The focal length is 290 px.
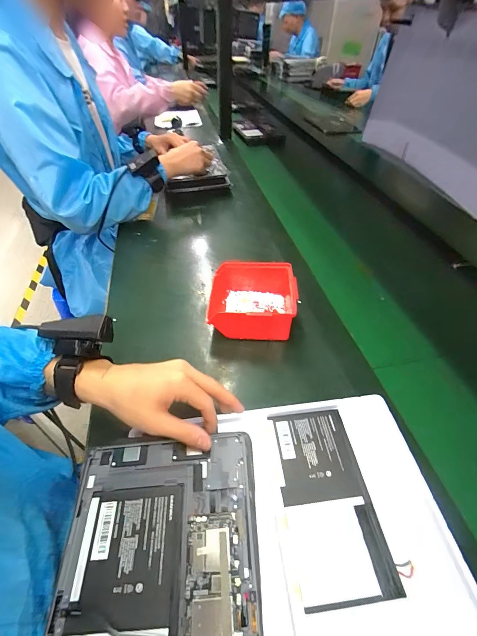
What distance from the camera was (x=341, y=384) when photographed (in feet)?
1.309

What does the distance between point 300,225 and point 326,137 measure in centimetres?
86.2

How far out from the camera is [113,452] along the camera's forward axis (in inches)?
12.36

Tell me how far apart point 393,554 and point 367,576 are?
1.37 inches

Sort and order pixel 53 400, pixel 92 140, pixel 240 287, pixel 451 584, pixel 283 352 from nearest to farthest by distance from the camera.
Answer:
pixel 451 584 → pixel 53 400 → pixel 283 352 → pixel 240 287 → pixel 92 140

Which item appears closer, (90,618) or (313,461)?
(90,618)

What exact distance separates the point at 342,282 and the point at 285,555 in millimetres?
457

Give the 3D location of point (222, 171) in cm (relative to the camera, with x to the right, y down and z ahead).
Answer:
(-4.5, -40.4, 80.7)

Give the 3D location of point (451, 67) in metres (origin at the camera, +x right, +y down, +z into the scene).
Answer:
(0.438, -0.515, 0.600)

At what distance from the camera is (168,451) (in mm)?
313

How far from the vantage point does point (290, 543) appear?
0.282 metres

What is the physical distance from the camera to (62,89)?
0.599 m

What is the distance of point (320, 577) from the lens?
0.266 metres

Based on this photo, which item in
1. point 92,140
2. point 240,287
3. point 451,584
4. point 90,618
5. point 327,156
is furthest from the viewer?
point 327,156

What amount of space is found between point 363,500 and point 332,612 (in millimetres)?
97

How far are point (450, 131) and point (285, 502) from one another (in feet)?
2.971

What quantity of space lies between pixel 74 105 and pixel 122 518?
745 millimetres

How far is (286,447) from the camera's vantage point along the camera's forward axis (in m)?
0.343

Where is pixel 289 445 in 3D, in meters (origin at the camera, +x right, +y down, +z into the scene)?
(0.060, 0.151, 0.345)

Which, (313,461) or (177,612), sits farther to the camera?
(313,461)

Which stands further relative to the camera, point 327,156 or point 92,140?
point 327,156

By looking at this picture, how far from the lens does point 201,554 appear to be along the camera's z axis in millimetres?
255

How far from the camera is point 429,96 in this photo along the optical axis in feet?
2.227
